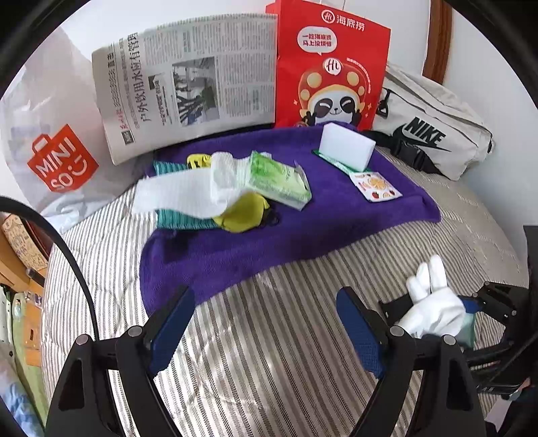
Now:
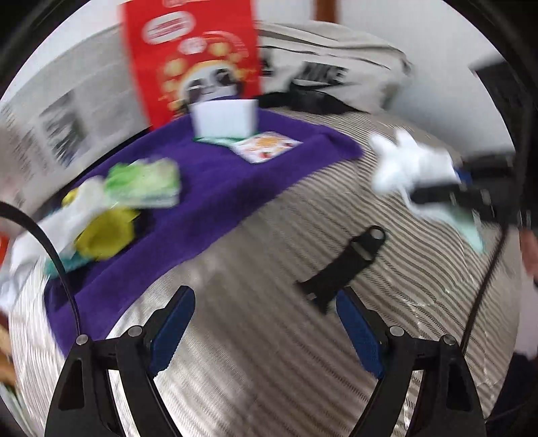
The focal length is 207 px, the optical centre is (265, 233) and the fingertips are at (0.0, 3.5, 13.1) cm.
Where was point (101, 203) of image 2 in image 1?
[248, 185]
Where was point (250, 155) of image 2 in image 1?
[364, 190]
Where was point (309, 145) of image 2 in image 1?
[408, 200]
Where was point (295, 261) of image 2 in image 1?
[381, 286]
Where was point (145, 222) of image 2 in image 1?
[271, 213]
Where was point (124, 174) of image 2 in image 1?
[270, 167]
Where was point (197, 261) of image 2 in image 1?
[310, 262]
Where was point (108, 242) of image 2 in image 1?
[240, 220]
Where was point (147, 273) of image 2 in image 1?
[268, 258]
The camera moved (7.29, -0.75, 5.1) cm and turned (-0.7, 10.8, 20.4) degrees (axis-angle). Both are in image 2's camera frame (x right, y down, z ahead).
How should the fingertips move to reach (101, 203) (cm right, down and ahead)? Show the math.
Same point in image 1: (248, 185)
Lens distortion: too large to triangulate
Estimated depth ≈ 13.6 cm
Right of the camera ≈ -14.2 cm
Down from the camera ≈ -2.6 cm
Offset = (right, down, depth) - fingertips = (-14.2, -2.6, 13.6) - (0.0, 3.5, 13.1) = (-14.2, -6.1, 0.5) cm
Between the fingers? no
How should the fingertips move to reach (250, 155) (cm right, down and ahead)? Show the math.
Same point in image 1: (364, 190)
Lens distortion: too large to triangulate
Estimated depth ≈ 22.5 cm
Right of the camera ≈ -1.8 cm
Down from the camera ≈ -9.0 cm
Offset = (right, down, depth) - fingertips = (-1.8, -9.0, 22.5) - (0.0, 3.5, 13.1) = (-1.8, -12.5, 9.4) cm
Between the fingers? no
